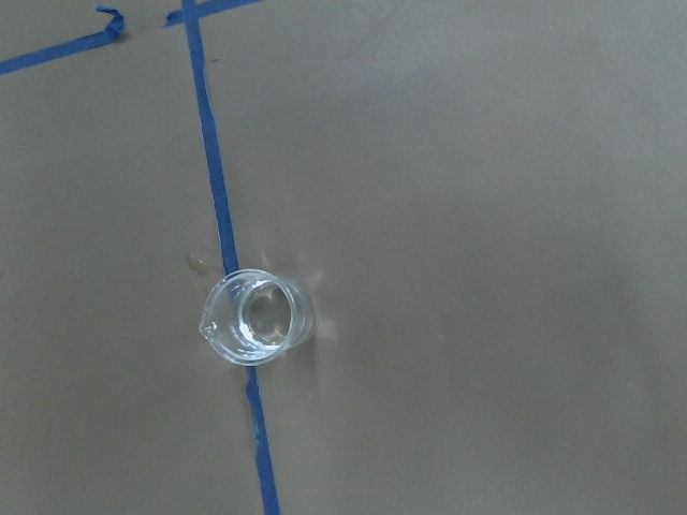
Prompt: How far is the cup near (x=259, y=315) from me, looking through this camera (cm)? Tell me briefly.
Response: The cup near (x=259, y=315) lies at roughly 31 centimetres from the camera.

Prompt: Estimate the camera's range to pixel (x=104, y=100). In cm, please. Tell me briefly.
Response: Measured from the camera, pixel (x=104, y=100) is 34 centimetres away.

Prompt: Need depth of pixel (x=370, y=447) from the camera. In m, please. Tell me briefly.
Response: The z-distance from the camera to pixel (x=370, y=447) is 0.30 metres.

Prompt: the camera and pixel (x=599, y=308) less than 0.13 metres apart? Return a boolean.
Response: false

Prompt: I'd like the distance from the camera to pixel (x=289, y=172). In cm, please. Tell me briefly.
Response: The camera is separated from pixel (x=289, y=172) by 32 centimetres.

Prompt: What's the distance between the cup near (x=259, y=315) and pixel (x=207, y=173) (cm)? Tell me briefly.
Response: As the crow flies, the cup near (x=259, y=315) to pixel (x=207, y=173) is 10 centimetres.

